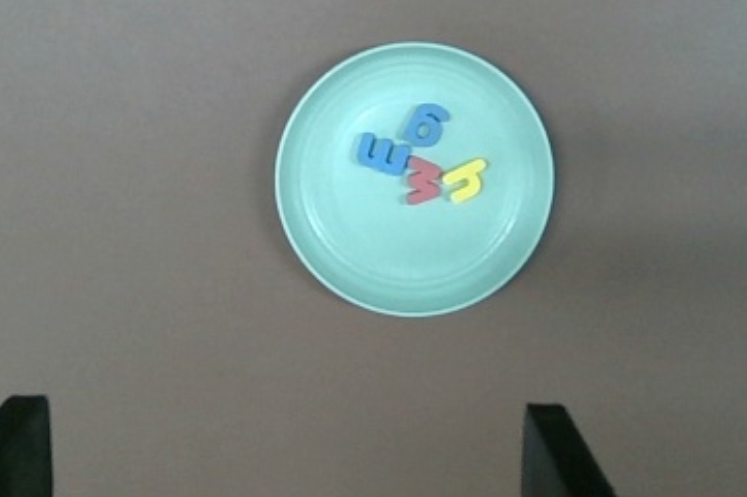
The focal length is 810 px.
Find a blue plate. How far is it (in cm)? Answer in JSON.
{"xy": [412, 177], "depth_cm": 59.6}
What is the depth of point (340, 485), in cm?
63.0
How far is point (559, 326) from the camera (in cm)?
61.0
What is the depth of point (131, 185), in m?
0.612
